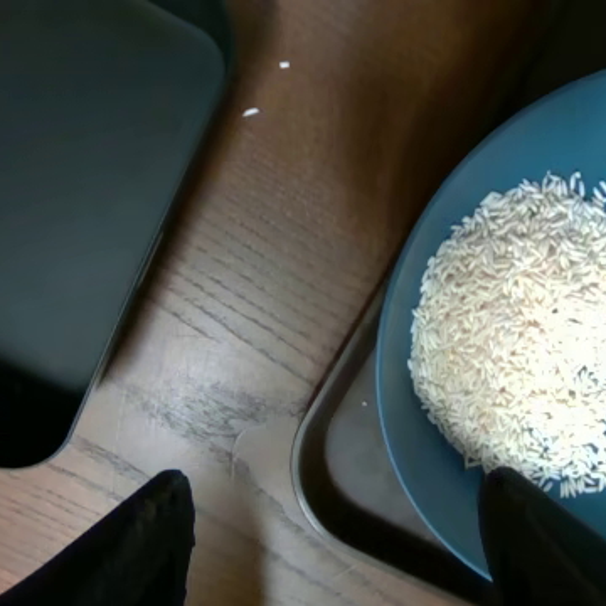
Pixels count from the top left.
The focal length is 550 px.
### distance from camera to the rice @ [544, 302]?
8.7 in.

### so is the rice @ [544, 302] left of the tool tip or what
(yes/no)
No.

